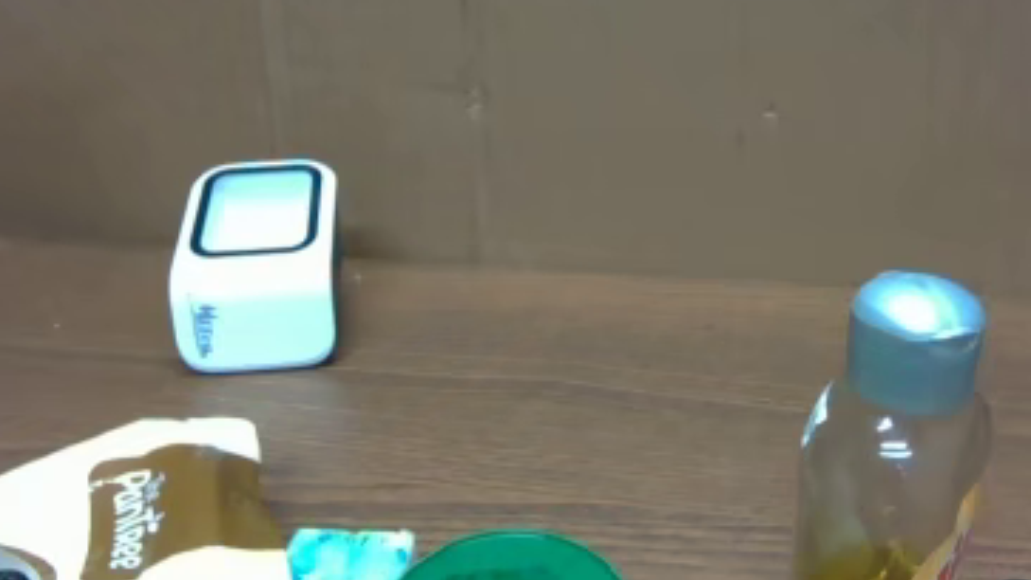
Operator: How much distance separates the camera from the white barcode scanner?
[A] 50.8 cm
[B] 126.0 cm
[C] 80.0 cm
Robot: A
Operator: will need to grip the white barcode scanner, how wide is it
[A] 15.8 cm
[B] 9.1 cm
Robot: B
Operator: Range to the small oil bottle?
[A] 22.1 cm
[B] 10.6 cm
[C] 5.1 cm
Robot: A
